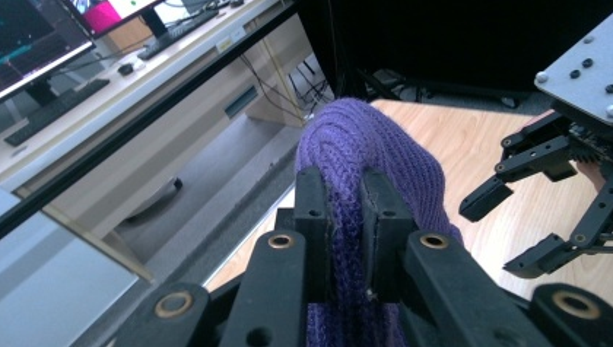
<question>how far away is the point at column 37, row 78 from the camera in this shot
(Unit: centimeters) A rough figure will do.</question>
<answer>127</answer>
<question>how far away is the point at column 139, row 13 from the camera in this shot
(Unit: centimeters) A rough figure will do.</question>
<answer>144</answer>
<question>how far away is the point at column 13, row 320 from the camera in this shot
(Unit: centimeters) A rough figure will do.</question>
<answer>111</answer>
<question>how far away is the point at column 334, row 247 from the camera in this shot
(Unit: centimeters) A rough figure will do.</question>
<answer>9</answer>
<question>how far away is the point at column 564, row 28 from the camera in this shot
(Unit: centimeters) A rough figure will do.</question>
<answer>107</answer>
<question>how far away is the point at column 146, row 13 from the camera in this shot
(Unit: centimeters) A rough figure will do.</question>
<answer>150</answer>
